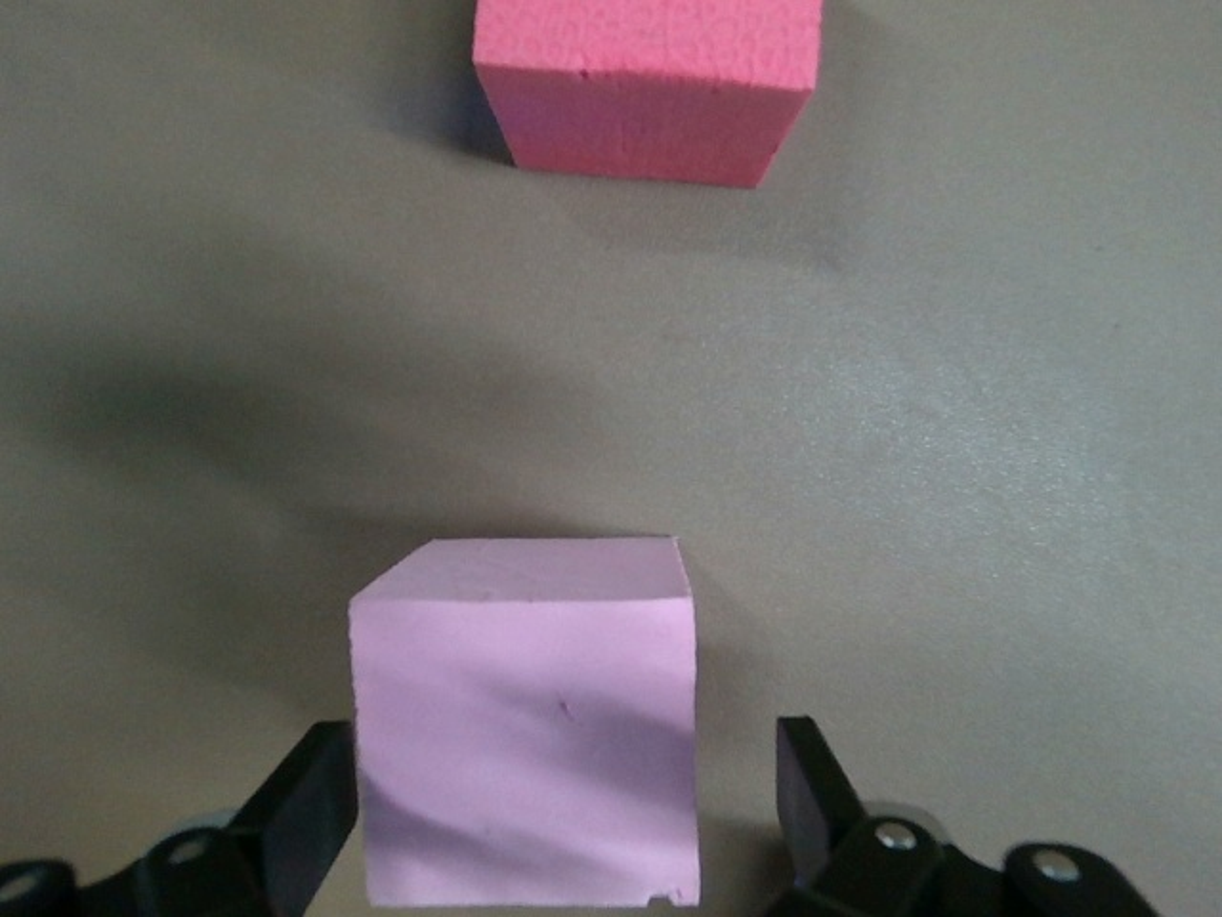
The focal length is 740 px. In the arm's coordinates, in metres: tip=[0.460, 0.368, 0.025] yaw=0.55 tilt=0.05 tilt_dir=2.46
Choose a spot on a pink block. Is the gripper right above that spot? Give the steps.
Pink block: pixel (524, 669)
Going straight down, the gripper lands at: (567, 730)
Gap right in the image ≈ -0.004 m
Gap up in the image ≈ 0.026 m
Image right, in the arm's axes = (cos(yaw), sin(yaw)) = (cos(0.55), sin(0.55)) = (0.853, 0.523)
Image up, in the arm's axes = (-sin(yaw), cos(yaw)) = (-0.523, 0.853)
Move = gap right · image right + gap up · image up = -0.004 · (0.853, 0.523) + 0.026 · (-0.523, 0.853) = (-0.017, 0.020) m
Target = tip + move = (0.460, 0.368) + (-0.017, 0.020) = (0.443, 0.388) m
Distance to move = √((-0.017)² + 0.020²) = 0.026 m
Lined up (within 0.02 m)? 0.026 ≥ 0.02, so no
